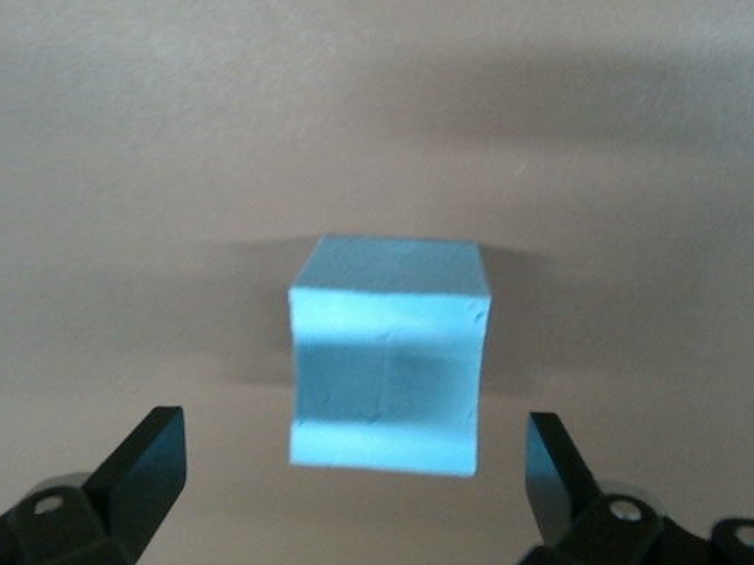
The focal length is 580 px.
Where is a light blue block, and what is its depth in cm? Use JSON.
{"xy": [388, 357], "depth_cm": 17.0}
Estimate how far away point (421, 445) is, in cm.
17.7
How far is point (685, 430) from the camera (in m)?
0.24
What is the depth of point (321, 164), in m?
0.22
